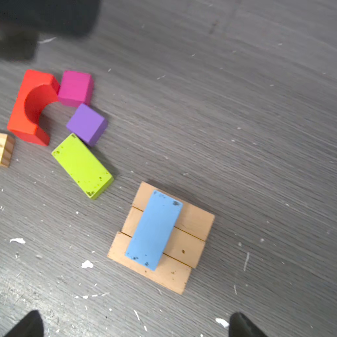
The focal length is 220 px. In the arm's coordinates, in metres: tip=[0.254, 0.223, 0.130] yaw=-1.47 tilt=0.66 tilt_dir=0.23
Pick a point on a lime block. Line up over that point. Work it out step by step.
Lime block: pixel (83, 165)
Spot straight below the gripper: (146, 279)
Gap right in the image ≈ -0.061 m
Gap up in the image ≈ 0.100 m
Image right, in the arm's axes = (cos(yaw), sin(yaw)) = (cos(-1.47), sin(-1.47)) = (0.101, -0.995)
Image up, in the arm's axes = (-sin(yaw), cos(yaw)) = (0.995, 0.101)
Move = gap right × image right + gap up × image up = -0.061 × (0.101, -0.995) + 0.100 × (0.995, 0.101) = (0.093, 0.071) m
Goal = tip + move = (0.254, 0.223) + (0.093, 0.071) = (0.347, 0.294) m
Distance to move = √(0.093² + 0.071²) = 0.117 m
Lined up already (within 0.02 m)? 0.117 ≥ 0.02, so no
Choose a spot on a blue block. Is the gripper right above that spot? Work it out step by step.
Blue block: pixel (153, 230)
Spot straight below the gripper: (146, 279)
Gap right in the image ≈ 0.007 m
Gap up in the image ≈ 0.039 m
Image right, in the arm's axes = (cos(yaw), sin(yaw)) = (cos(-1.47), sin(-1.47)) = (0.101, -0.995)
Image up, in the arm's axes = (-sin(yaw), cos(yaw)) = (0.995, 0.101)
Move = gap right × image right + gap up × image up = 0.007 × (0.101, -0.995) + 0.039 × (0.995, 0.101) = (0.040, -0.003) m
Goal = tip + move = (0.254, 0.223) + (0.040, -0.003) = (0.294, 0.220) m
Distance to move = √(0.040² + (-0.003)²) = 0.040 m
Lined up (within 0.02 m)? 0.040 ≥ 0.02, so no
